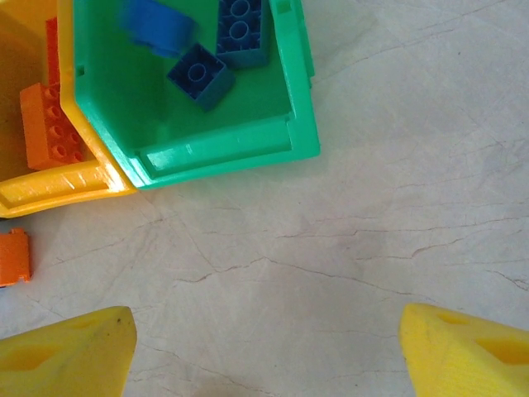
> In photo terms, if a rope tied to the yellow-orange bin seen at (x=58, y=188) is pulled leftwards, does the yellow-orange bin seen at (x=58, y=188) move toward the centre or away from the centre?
away from the centre
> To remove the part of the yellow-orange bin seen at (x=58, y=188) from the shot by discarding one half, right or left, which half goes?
left
